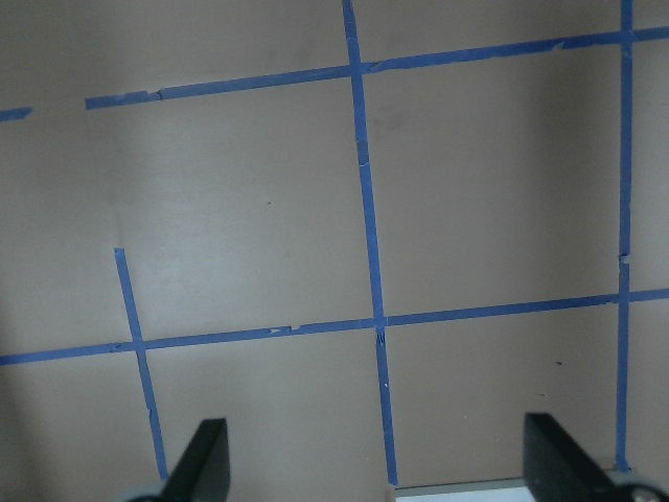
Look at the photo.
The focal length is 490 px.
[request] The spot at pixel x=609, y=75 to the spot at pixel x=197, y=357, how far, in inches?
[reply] approx 18.6 inches
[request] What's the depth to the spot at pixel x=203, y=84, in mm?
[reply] Looks like 441 millimetres.
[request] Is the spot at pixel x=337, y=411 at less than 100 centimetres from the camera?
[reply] Yes
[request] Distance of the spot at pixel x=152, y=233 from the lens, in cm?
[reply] 47.3 centimetres, roughly.
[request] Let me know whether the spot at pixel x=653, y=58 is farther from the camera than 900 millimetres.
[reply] No
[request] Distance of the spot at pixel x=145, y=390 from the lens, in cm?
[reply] 51.0 centimetres, roughly.
